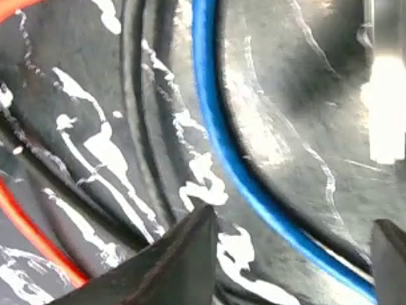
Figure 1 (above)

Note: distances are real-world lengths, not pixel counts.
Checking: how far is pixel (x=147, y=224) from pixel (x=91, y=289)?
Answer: 5.2 inches
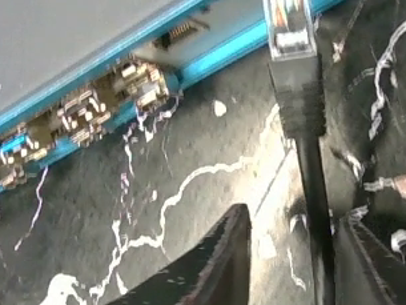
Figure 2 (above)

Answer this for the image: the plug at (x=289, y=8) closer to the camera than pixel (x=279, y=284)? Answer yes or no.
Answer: yes
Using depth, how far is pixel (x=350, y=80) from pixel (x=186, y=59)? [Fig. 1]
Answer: 2.0 inches
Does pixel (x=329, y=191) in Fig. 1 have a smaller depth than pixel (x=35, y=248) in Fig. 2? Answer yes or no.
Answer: yes
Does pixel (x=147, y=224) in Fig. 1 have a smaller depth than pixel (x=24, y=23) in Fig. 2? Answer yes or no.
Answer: no
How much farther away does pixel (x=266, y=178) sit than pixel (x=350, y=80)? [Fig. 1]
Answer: 1.5 inches
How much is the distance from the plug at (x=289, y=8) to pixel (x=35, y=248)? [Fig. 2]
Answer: 5.9 inches
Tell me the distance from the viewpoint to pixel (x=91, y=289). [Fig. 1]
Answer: 3.7 inches
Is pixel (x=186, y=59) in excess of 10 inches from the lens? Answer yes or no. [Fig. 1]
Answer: no
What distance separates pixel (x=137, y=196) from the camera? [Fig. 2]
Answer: 7.7 inches
